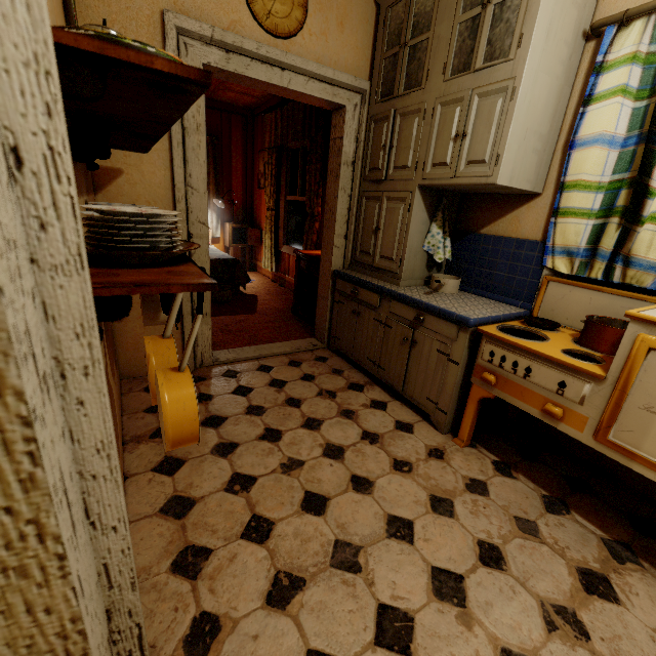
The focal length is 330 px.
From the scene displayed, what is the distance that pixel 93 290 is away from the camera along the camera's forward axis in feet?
2.03

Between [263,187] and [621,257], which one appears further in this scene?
[263,187]

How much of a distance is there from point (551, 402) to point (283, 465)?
1.40 m

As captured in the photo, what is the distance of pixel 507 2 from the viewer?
1.70 meters

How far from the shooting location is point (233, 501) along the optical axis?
5.06 feet

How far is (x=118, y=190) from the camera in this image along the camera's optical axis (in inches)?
81.2

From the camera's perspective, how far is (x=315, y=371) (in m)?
2.84

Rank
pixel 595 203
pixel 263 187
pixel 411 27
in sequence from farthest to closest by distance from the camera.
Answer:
1. pixel 263 187
2. pixel 411 27
3. pixel 595 203

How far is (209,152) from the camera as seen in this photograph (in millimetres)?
5809

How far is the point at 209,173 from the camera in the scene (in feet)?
19.4

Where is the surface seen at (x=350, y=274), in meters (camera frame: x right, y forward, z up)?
(0.19, 2.87, 0.47)

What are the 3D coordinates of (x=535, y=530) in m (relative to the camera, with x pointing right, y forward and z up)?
(0.98, 1.54, -0.95)

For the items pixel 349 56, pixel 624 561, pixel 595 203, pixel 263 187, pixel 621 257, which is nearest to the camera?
pixel 624 561

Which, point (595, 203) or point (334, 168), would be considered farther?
point (334, 168)

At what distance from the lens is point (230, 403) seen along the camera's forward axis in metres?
2.29

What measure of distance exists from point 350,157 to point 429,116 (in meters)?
0.79

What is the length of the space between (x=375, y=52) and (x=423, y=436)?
287cm

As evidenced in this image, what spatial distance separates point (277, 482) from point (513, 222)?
2.25m

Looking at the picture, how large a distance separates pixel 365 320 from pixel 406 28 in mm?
2066

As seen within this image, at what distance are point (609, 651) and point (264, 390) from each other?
209 cm

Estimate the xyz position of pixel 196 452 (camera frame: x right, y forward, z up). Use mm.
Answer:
(-730, 1817, -690)

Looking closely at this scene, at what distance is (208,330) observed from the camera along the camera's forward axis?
8.73 feet
